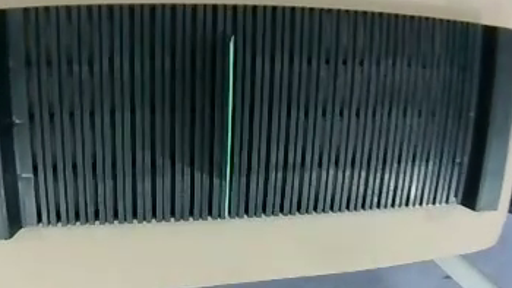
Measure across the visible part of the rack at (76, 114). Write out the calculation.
True size ≈ 17.7 cm
Edge pixels: (233, 5), (247, 216)
Size in the image = √((247 - 233)² + (216 - 5)²) = 211 px
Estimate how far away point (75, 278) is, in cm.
46.9
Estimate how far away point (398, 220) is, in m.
0.497
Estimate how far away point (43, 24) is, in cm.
37.9
